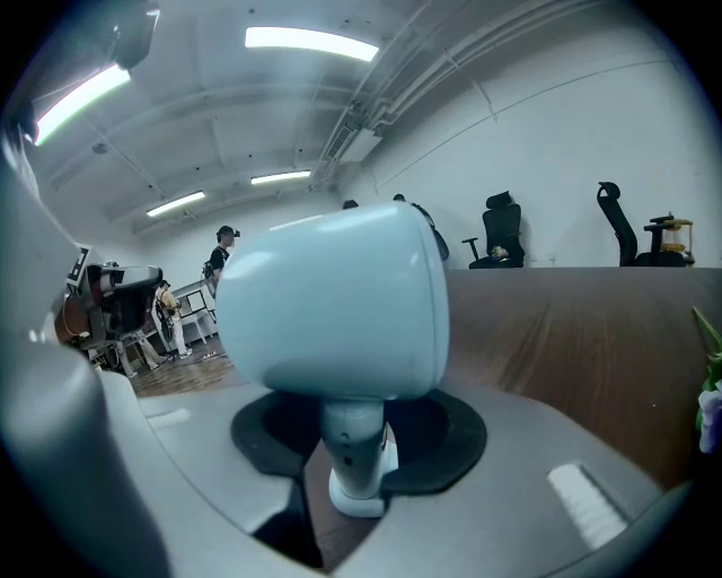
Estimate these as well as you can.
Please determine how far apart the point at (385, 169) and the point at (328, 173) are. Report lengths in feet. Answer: 5.1 ft
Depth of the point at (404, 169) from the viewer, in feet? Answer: 8.9 ft
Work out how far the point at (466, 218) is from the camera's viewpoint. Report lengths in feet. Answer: 6.9 ft
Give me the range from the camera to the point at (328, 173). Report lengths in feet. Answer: 12.5 ft
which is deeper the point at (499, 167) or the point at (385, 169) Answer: the point at (385, 169)
